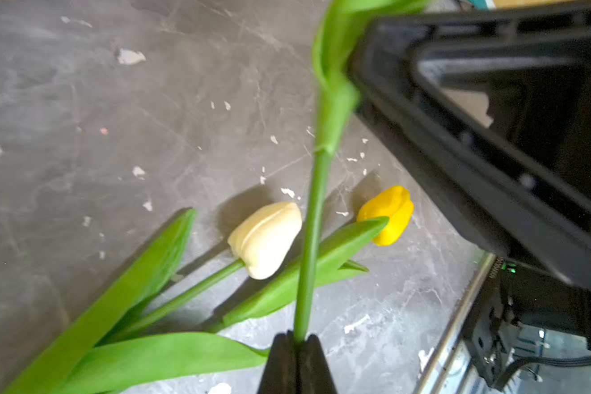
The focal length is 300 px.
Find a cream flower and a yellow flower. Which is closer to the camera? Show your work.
Cream flower: pixel (265, 239), depth ≈ 16.1 cm
Yellow flower: pixel (388, 214), depth ≈ 21.9 cm
Depths: 16.1 < 21.9
Closer: cream flower
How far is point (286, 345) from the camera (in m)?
0.086
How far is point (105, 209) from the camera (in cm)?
14.6
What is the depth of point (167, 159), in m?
0.166
